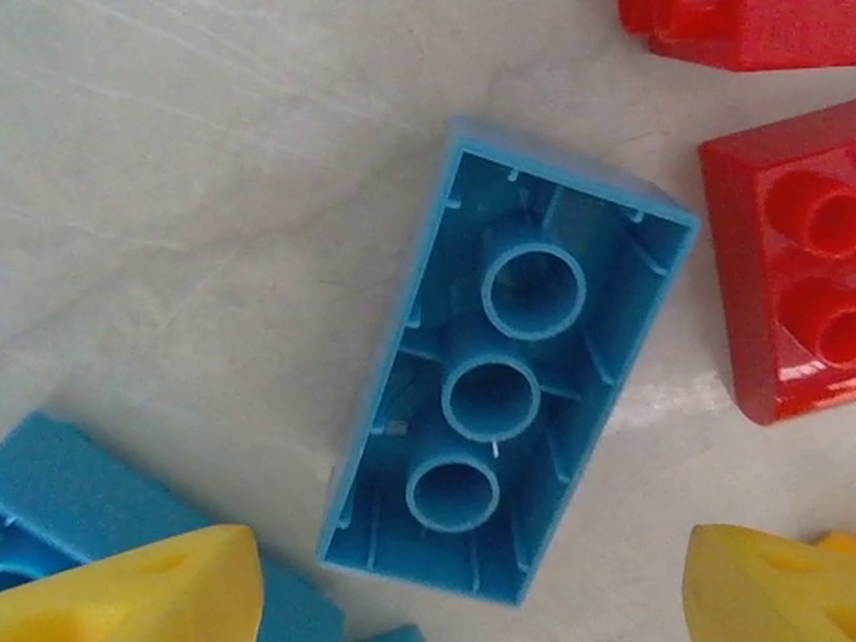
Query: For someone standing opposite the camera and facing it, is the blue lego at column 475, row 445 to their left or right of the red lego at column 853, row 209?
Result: right
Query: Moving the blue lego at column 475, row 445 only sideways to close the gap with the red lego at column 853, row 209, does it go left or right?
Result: right
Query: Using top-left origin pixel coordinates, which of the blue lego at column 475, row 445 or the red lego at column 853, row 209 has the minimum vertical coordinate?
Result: the red lego
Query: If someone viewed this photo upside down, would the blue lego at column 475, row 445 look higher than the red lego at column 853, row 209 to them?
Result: yes
